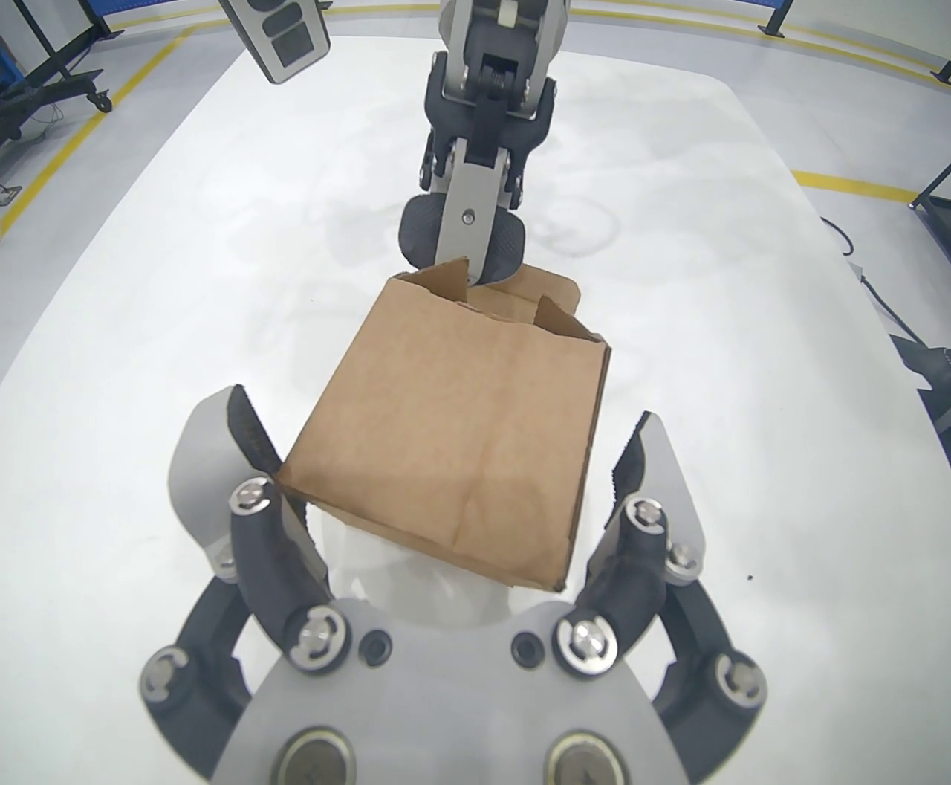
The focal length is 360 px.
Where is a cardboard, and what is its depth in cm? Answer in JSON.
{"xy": [447, 437], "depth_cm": 9.8}
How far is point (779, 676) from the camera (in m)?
0.139
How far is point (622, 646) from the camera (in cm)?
5.9
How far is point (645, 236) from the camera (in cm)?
26.5
